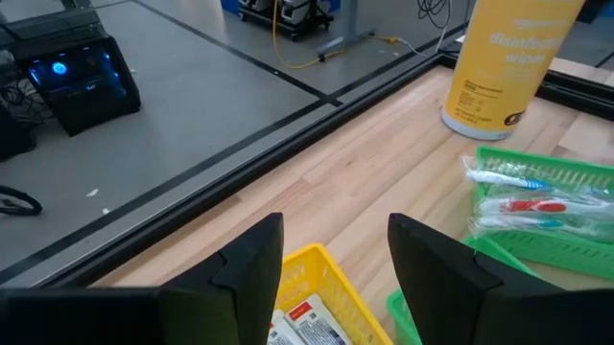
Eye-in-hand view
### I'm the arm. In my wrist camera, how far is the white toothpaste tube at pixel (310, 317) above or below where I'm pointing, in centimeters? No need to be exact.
Should be 15 centimetres down.

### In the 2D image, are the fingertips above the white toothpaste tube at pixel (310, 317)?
Yes.

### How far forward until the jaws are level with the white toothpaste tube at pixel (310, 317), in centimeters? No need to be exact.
The white toothpaste tube at pixel (310, 317) is 11 centimetres ahead.

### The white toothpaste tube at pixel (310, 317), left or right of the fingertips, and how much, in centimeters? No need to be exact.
1 centimetre left to line up with the white toothpaste tube at pixel (310, 317).

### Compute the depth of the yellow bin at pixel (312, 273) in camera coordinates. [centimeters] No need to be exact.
Its depth is about 27 centimetres.

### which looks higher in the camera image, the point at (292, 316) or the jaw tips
The jaw tips are higher in the camera image.

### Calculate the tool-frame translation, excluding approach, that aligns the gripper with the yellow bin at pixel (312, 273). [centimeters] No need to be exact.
Roughly 1 centimetre left and 12 centimetres down.

